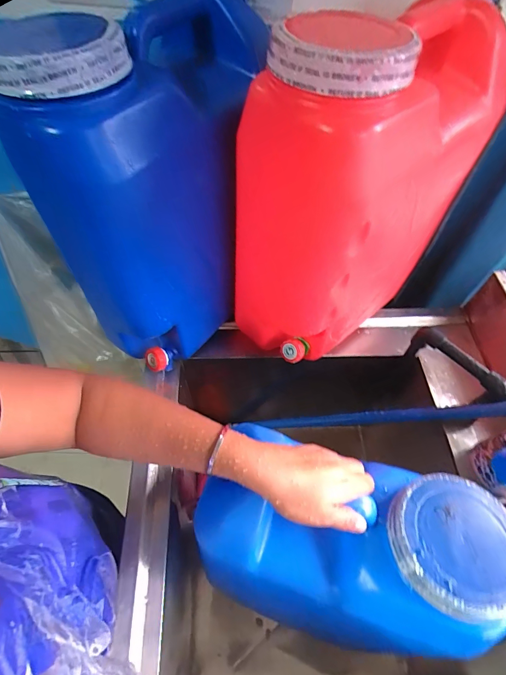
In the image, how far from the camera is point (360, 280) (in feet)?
1.50

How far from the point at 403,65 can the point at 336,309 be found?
0.26m

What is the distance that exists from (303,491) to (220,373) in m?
0.74

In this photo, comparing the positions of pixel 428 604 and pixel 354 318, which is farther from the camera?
pixel 354 318

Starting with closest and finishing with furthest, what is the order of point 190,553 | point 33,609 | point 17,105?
point 33,609, point 17,105, point 190,553

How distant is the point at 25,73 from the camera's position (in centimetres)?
26.1

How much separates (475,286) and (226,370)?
63.4 cm

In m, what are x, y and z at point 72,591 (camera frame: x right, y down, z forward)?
(-0.136, 0.191, 0.252)

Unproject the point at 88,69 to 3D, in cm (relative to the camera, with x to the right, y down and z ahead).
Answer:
(-12.7, -20.6, 27.3)

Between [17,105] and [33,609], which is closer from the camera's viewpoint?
[33,609]

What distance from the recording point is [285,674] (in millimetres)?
643

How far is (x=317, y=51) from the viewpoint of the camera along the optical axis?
10.64 inches

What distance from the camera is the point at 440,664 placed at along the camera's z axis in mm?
661

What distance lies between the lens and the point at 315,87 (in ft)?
0.94

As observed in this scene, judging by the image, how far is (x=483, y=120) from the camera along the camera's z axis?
16.17 inches

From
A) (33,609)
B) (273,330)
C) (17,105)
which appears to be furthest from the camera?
(273,330)

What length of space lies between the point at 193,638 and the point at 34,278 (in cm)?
80.4

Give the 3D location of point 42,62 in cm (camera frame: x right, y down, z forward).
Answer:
(-15.5, -20.2, 25.9)

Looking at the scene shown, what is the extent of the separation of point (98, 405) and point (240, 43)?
17.61 inches

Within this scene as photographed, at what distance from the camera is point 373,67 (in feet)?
0.90

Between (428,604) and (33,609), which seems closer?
(33,609)

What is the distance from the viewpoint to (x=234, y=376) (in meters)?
1.05

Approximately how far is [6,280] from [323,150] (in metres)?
0.74
